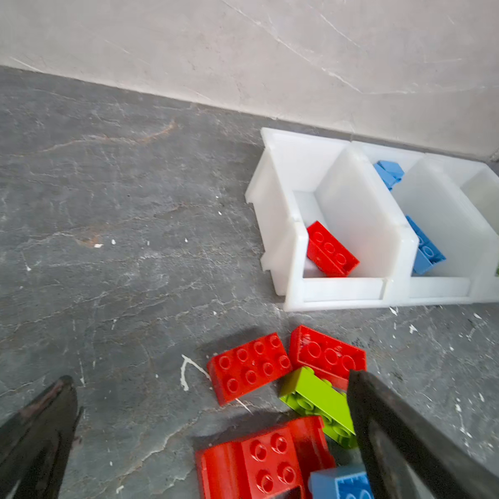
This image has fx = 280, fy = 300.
**Suppose both were swapped for identical balls at the same spots. Which ball would appear larger, the blue rectangular plastic brick at x=342, y=482 or the red lego at x=331, y=257?**
The blue rectangular plastic brick

**If we cropped this photo down to only its left half, would the blue rectangular plastic brick at x=342, y=482 still be in it?**
No

**Which way should the red lego at x=331, y=257 slide to get closer to the centre of the photo, right or left?**
Left

**To put the blue lego at x=428, y=255 dead centre, is aiming the camera a bit more to the right the correct fix?**
Yes

**Which side of the lime green plastic brick at x=309, y=394 is its far side from the gripper, right or left, as the camera sees it?**
Right

**If the blue rectangular plastic brick at x=342, y=482 and the red rectangular plastic brick at x=256, y=362 swapped places, on which side of the red rectangular plastic brick at x=256, y=362 would the blue rectangular plastic brick at x=342, y=482 then be in the image, right or left?**
Left

